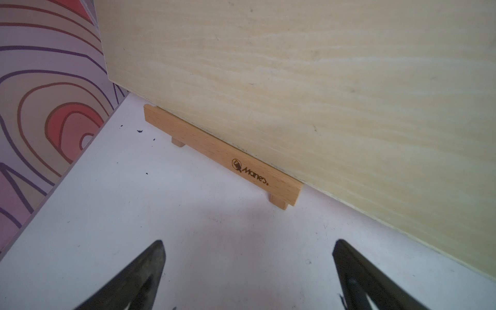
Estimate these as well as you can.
Q: Project the fingertip-to-wooden strip located at (264, 176) vector onto the approach axis: how long is it? In inches, please. No need to be exact.
A: About 2 in.
Q: Tell me the along-axis distance from the gripper's tips to the board located at (348, 91). In inches, please. No need to be exact.
A: About 2 in.
Q: What lateral offset separates the board located at (348, 91) from the gripper's fingertips? In inches, please. No need to be exact.
A: Right: 2 in.
Q: If you want to line up with the wooden strip located at (264, 176), is it a left or a right move?
A: Right.
